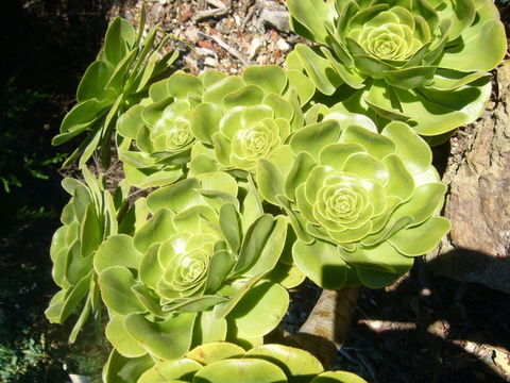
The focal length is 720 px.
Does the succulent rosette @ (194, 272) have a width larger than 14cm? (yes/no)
yes
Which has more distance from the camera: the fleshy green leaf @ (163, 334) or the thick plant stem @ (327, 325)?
thick plant stem
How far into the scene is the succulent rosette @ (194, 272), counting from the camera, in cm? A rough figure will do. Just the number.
64
